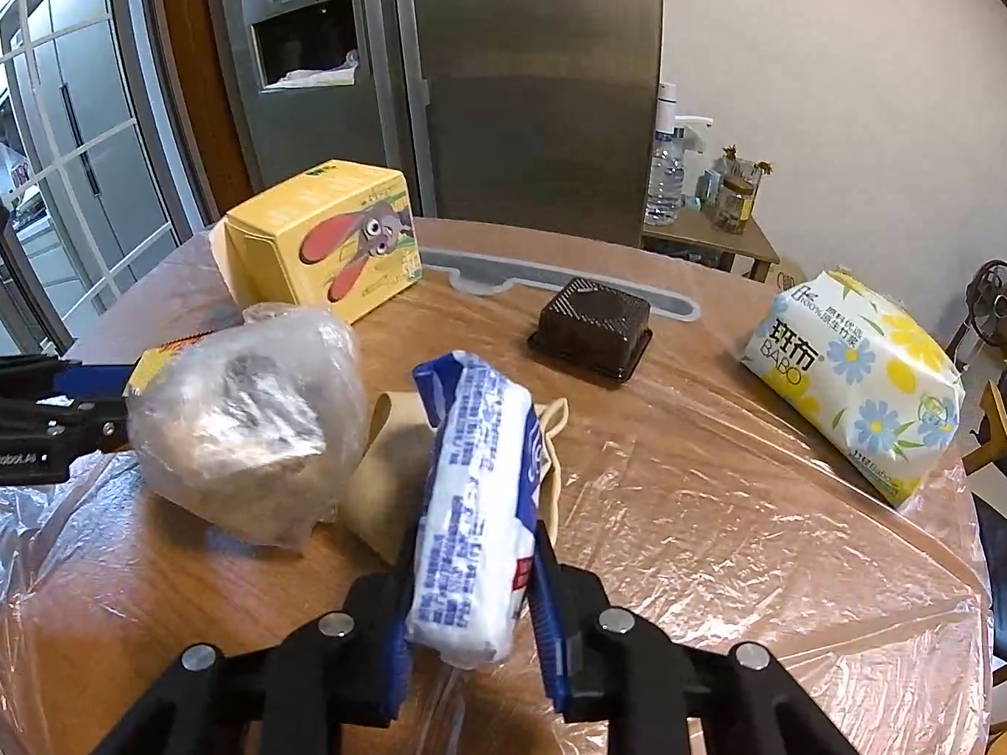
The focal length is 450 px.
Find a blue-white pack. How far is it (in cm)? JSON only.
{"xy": [475, 531], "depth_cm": 8.0}
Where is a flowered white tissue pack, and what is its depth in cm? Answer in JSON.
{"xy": [835, 348], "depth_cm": 16.2}
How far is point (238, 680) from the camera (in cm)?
6.2
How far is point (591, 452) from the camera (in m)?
0.188
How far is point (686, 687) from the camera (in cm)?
6.2
